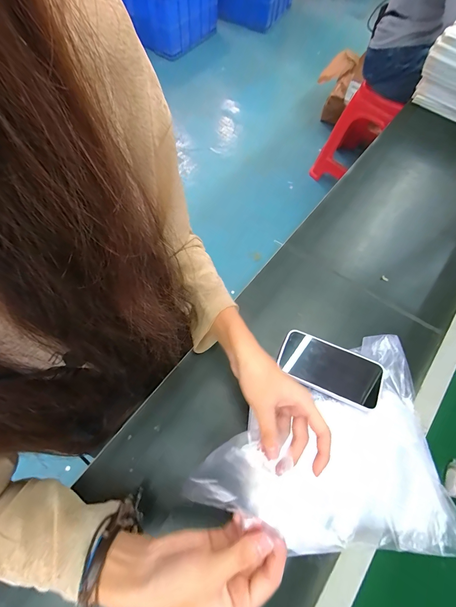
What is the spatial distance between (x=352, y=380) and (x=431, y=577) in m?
0.813

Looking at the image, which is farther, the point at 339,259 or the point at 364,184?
the point at 364,184

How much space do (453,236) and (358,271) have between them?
21.8 centimetres

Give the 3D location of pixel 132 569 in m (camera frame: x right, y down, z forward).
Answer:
(-0.082, 0.230, 0.233)

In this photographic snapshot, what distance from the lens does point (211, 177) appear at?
174.6 centimetres

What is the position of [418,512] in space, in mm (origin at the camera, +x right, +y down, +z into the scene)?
(221, 242, 312)

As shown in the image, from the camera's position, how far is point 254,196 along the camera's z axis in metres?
1.646

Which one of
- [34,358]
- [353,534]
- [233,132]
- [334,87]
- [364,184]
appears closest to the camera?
[34,358]

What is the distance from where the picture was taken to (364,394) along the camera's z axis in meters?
0.382

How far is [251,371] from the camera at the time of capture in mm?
294

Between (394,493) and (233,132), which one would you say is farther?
(233,132)

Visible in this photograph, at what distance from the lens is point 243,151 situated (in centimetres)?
179.2

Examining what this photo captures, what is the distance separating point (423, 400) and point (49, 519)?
0.487 meters

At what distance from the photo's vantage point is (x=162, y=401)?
408 mm

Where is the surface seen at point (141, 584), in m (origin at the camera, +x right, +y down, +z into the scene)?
(-0.071, 0.228, 0.219)

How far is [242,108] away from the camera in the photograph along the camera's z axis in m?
2.029

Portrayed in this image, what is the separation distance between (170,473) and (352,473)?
9.62 inches

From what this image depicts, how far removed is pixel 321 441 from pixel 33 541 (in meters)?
0.301

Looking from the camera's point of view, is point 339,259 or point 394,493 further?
point 339,259

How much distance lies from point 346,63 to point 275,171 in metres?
0.665

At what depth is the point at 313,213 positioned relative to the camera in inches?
21.72

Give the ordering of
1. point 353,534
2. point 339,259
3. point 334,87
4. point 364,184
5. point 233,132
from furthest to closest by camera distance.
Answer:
1. point 233,132
2. point 334,87
3. point 364,184
4. point 339,259
5. point 353,534

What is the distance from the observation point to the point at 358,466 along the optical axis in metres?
0.354
